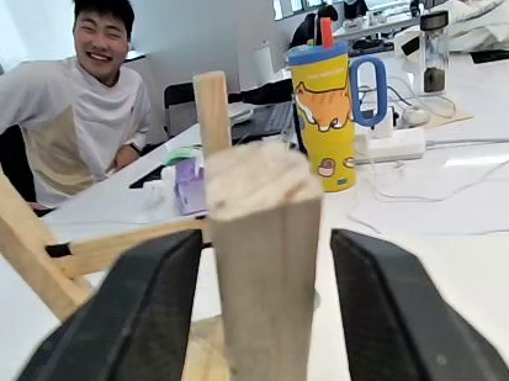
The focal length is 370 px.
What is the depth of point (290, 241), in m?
0.09
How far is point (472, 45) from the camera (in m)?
1.22
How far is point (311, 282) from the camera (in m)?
0.09
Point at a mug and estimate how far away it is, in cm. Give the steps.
Position in the image: (324, 73)
Opposite edges: (335, 47), (353, 184)
Apparent size = √((353 - 335)² + (184 - 47)²) = 138 px
Real size ≈ 20.2 cm
Depth = focal length × real size / apparent size = 370 × 20.2 / 138 = 54.2 cm
